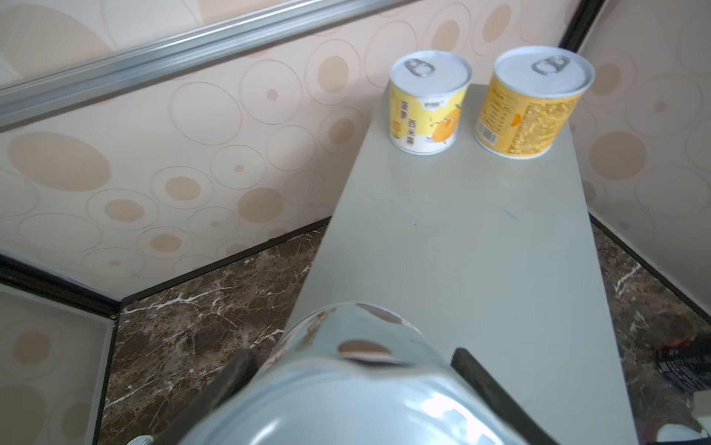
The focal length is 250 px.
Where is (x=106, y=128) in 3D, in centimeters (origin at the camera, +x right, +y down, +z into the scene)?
(-37.2, -13.3, 37.6)

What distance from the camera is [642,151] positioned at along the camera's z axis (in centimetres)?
51.8

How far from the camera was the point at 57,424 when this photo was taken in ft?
1.513

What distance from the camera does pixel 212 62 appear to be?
36.7 centimetres

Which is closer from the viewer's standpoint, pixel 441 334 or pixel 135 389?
pixel 441 334

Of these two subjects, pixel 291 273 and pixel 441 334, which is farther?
pixel 291 273

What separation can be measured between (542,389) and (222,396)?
0.174m

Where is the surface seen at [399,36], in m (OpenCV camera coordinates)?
(0.084, -0.306, 0.437)

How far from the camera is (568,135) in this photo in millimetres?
254

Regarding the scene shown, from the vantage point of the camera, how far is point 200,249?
2.029 ft

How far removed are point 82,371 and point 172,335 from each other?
7.54 inches

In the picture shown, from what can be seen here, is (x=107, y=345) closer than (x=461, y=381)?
No

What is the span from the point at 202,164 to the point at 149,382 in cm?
42.3

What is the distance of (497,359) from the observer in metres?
0.158

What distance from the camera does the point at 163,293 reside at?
605 millimetres

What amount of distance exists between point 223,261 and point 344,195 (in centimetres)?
53.7

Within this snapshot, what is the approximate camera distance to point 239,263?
0.629 meters

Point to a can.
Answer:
(346, 388)
